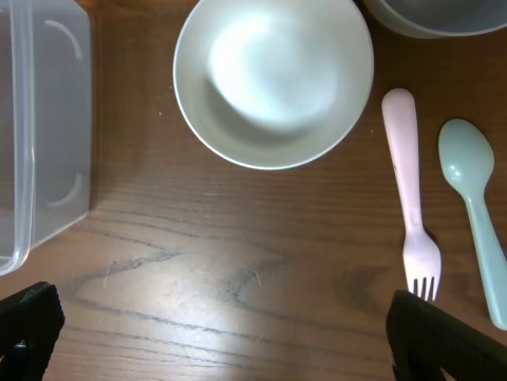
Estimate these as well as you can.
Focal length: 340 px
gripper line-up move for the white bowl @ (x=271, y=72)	1.5 inches to the right, 1.8 inches up
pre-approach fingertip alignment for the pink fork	4.8 inches to the right, 0.9 inches up
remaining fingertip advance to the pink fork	6.5 inches
